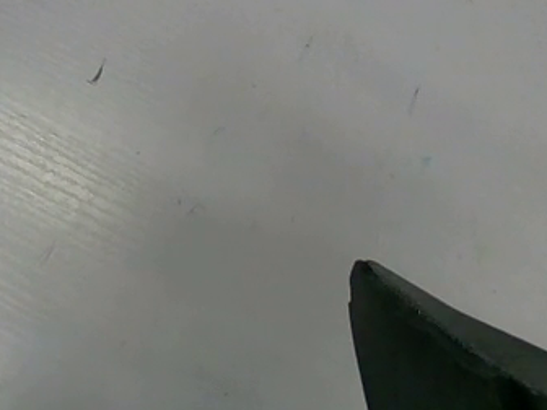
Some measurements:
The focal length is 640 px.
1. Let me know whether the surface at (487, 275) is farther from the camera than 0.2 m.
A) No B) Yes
B) Yes
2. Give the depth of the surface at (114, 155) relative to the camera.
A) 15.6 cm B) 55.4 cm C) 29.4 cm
C) 29.4 cm
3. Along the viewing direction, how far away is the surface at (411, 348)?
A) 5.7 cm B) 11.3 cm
B) 11.3 cm
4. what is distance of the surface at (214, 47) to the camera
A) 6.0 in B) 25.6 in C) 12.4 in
C) 12.4 in
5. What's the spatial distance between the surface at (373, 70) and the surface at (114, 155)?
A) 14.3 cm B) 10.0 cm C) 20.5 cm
A) 14.3 cm
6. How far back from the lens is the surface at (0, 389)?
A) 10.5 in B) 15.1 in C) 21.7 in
A) 10.5 in
